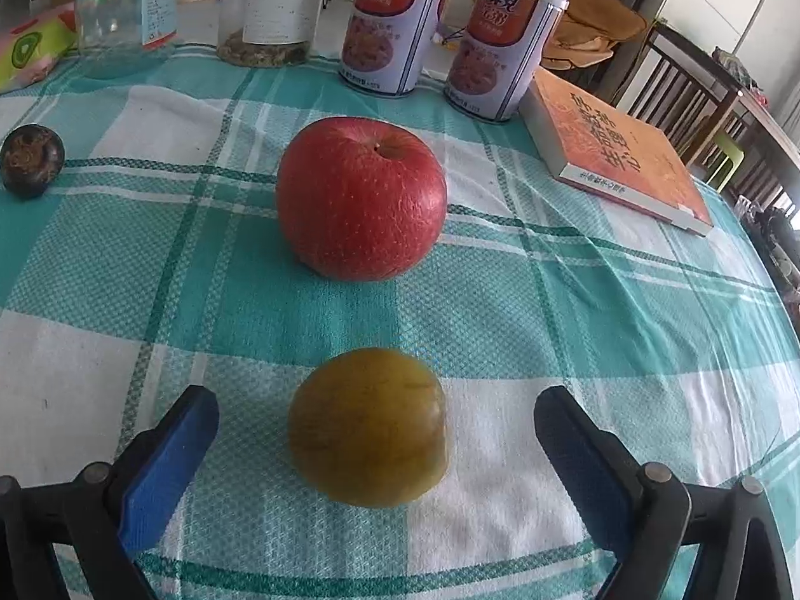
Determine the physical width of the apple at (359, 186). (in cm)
Something like 6 cm.

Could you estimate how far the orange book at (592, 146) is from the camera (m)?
Maybe 0.26 m.

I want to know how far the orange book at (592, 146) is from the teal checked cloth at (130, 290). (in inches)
My estimate is 12 in.

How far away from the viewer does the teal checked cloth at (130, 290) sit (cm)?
Maybe 14 cm.

